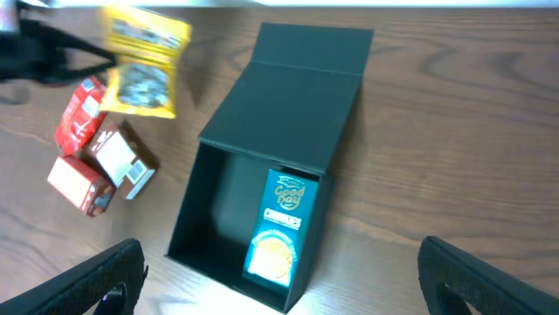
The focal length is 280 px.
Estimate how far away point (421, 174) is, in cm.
38.8
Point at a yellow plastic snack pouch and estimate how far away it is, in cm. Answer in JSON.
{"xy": [146, 36], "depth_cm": 41.3}
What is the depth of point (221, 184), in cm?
48.9
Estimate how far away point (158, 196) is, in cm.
53.6
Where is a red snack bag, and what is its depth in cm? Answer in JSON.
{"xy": [82, 116], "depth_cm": 60.3}
